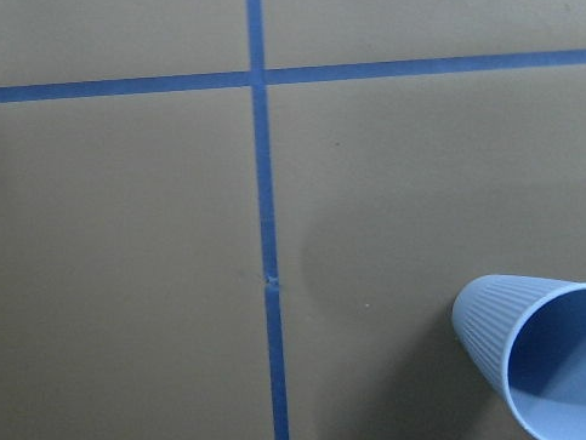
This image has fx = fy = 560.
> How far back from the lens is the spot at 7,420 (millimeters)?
360 mm
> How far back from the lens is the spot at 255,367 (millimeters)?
371 mm
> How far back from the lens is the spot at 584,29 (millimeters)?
376 mm
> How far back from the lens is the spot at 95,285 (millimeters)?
360 mm
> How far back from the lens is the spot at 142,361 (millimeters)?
365 mm
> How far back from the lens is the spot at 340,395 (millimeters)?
376 mm
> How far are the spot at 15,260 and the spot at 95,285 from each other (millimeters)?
54 mm
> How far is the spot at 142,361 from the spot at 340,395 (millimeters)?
132 mm
